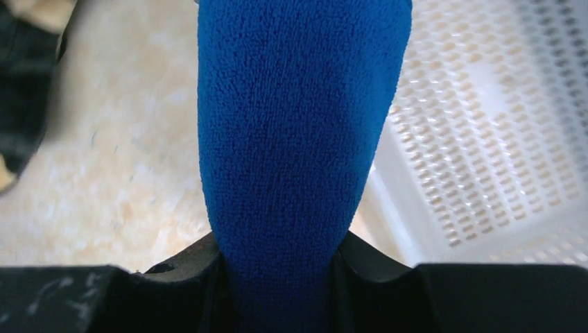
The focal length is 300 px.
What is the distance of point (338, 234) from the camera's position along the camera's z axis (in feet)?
0.29

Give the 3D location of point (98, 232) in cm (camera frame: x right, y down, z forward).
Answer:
(-22.5, 7.3, 34.1)

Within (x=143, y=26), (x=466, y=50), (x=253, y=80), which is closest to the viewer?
(x=253, y=80)

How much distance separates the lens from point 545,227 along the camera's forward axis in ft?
0.92

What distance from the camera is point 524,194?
0.907ft

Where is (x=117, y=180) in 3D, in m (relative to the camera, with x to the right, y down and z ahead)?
(-0.194, 0.013, 0.326)

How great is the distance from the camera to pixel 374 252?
87mm

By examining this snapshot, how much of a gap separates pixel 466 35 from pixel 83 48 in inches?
14.54

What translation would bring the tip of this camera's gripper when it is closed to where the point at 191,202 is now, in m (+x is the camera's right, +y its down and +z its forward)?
(-0.106, 0.016, 0.172)

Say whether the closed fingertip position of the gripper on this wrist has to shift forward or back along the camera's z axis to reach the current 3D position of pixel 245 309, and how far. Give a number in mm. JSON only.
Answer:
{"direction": "back", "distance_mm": 56}

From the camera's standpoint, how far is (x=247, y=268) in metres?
0.09

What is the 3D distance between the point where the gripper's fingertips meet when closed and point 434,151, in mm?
191

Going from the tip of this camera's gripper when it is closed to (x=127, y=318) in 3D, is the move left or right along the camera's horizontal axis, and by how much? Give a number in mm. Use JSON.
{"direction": "left", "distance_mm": 19}

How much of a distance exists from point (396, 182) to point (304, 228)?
22.8cm

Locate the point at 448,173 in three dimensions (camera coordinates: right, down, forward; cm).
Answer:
(14.6, 0.5, 28.1)

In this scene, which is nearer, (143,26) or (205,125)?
(205,125)

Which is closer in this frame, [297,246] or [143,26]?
[297,246]

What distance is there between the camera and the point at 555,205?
275mm

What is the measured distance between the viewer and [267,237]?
0.276ft

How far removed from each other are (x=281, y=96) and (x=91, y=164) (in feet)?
1.09

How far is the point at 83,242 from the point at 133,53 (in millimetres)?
224

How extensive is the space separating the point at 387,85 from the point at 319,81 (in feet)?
0.07

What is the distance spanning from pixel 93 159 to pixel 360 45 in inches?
13.57

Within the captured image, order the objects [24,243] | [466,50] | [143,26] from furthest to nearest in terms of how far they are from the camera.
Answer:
[24,243], [143,26], [466,50]

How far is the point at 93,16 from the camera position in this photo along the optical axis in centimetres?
29.6

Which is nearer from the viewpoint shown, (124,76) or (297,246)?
(297,246)

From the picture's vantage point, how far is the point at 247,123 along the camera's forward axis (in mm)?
77
